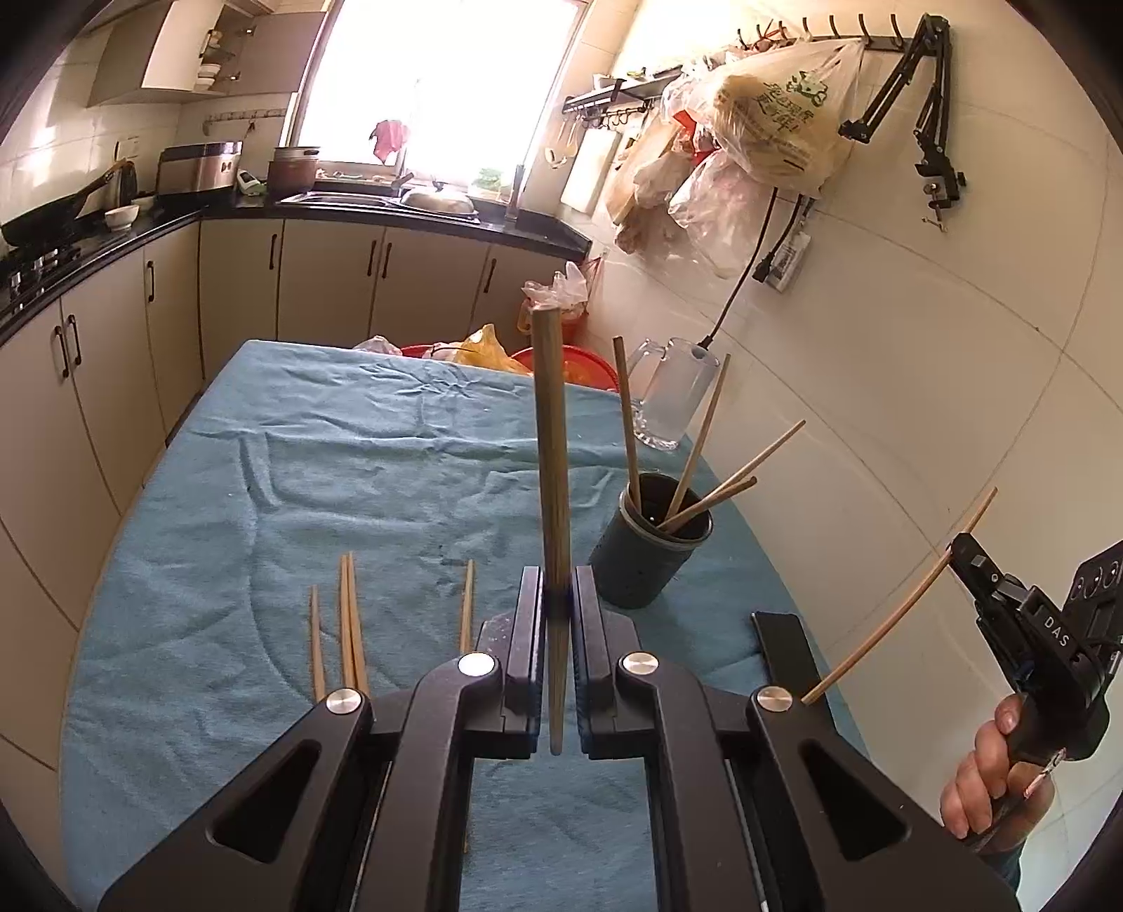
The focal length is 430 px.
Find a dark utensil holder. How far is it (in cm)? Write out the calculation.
Position in the image: (633, 558)
Opposite edges: (613, 515), (677, 571)
Size in the image = sqrt((677 - 613)**2 + (571 - 515)**2) = 85 px
Actual size ~ 7.2 cm
Distance from the camera = focal length * actual size / size in the image = 430 * 7.2 / 85 = 36.4 cm
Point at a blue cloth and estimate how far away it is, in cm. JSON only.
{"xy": [309, 454], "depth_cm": 38.7}
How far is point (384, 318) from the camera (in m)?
1.392
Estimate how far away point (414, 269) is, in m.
1.307
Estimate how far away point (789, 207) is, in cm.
58.6
